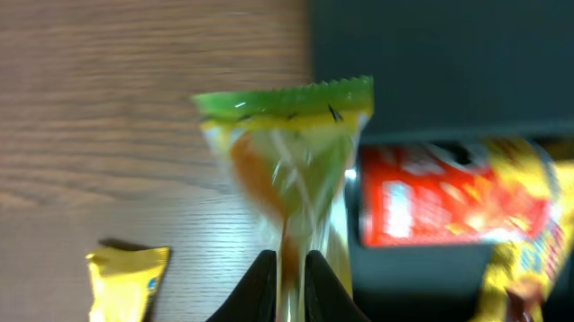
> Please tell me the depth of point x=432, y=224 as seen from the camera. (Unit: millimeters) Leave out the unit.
159
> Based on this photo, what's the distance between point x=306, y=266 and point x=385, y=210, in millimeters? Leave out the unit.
89
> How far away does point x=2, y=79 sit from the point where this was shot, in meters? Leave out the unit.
0.23
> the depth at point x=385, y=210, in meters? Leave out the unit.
0.16
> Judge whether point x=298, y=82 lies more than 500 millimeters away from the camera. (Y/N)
N
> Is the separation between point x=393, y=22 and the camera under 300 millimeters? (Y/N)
Y
